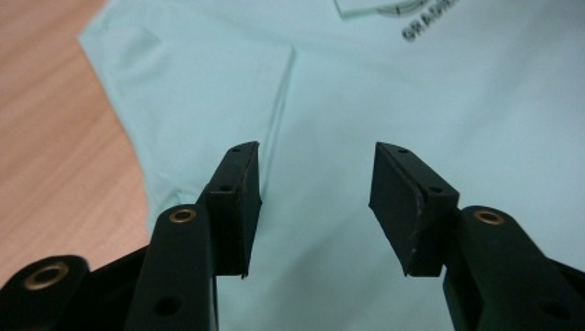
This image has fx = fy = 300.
the spot at (533, 251) distance from lens (m): 0.06
camera-to-spot at (153, 283) distance (m): 0.05
the spot at (455, 247)-the spot at (407, 19) closer to camera: spot at (455, 247)
measured depth of the spot at (301, 42) (m): 0.22
